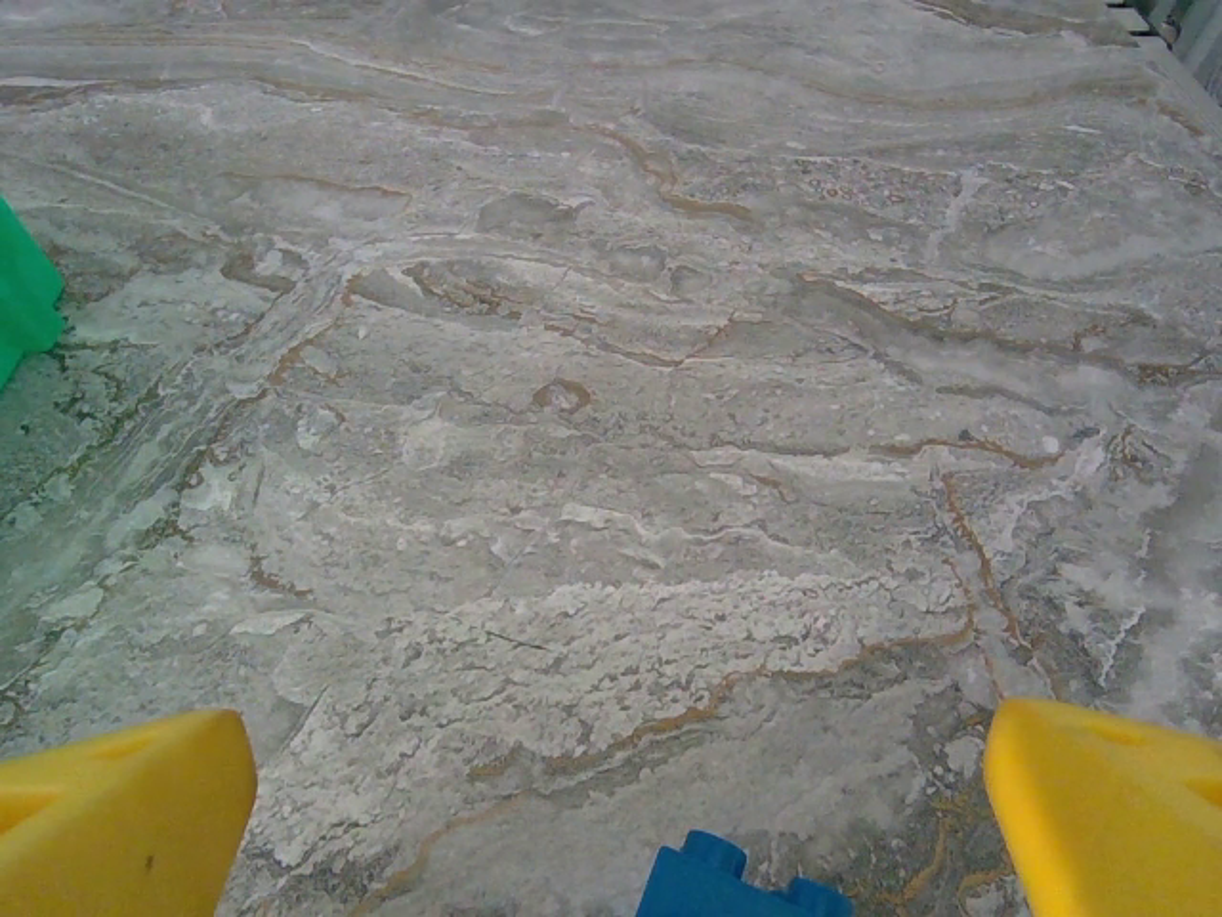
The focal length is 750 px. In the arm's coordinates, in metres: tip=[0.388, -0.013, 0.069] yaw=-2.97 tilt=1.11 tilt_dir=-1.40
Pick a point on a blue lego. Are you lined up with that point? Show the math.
Blue lego: at (694, 879)
Spot straight below the gripper: (619, 834)
Error right in the picture ≈ 0.010 m
Error up in the picture ≈ -0.012 m
Picture right, in the arm's axes = (cos(yaw), sin(yaw)) = (cos(-2.97), sin(-2.97)) = (-0.985, -0.171)
Picture up, in the arm's axes = (-sin(yaw), cos(yaw)) = (0.171, -0.985)
Move = error right × picture right + error up × picture up = 0.010 × (-0.985, -0.171) + (-0.012) × (0.171, -0.985) = (-0.012, 0.010) m
New position = tip + move = (0.388, -0.013) + (-0.012, 0.010) = (0.376, -0.003) m
Length of the move = √((-0.012)² + 0.010²) = 0.016 m
Lined up (within 0.02 m)? 0.016 < 0.02, so yes
